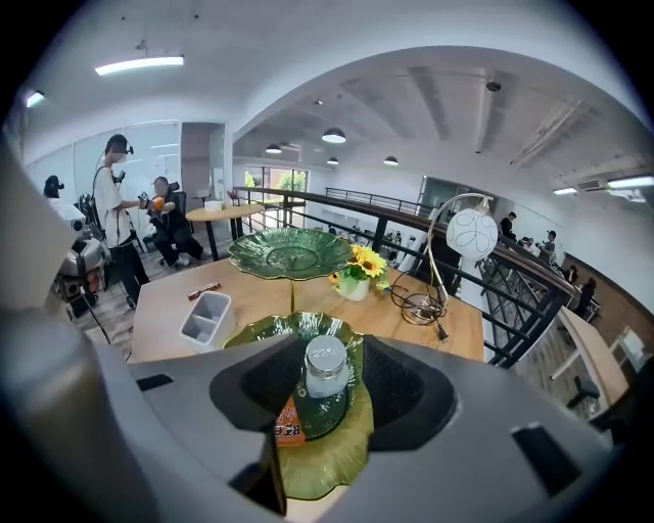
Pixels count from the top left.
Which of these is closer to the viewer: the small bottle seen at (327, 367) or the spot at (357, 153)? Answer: The small bottle seen at (327, 367)
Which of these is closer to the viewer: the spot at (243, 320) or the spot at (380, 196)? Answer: The spot at (243, 320)
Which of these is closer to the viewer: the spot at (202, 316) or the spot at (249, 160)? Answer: The spot at (202, 316)
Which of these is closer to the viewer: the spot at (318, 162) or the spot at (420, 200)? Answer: The spot at (420, 200)
